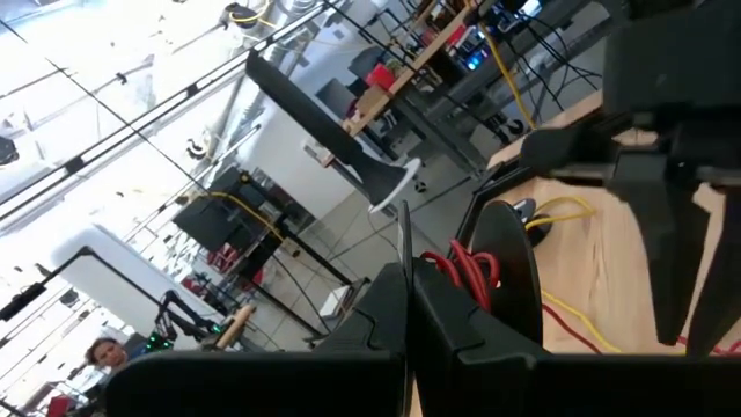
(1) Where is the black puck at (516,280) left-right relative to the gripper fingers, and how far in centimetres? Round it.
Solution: 4 centimeters right
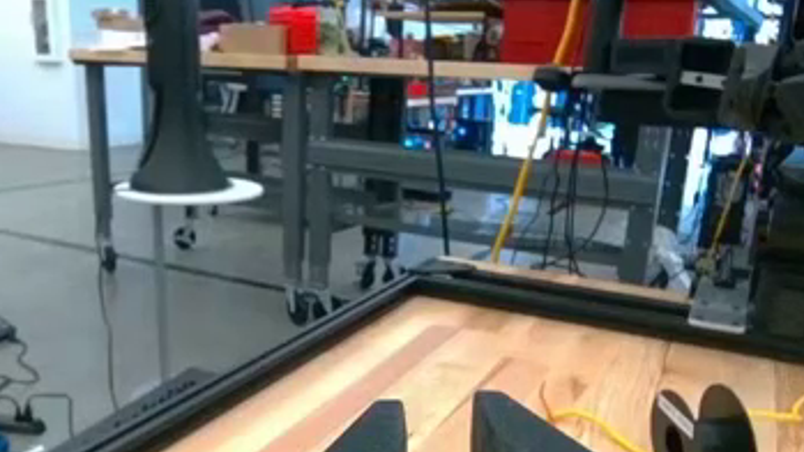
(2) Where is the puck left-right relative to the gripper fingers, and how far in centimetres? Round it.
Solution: 19 centimeters right
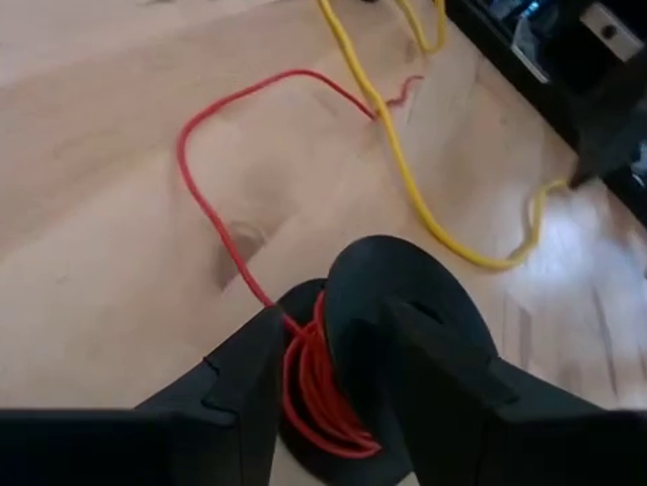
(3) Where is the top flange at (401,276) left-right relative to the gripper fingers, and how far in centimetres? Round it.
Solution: 2 centimeters right
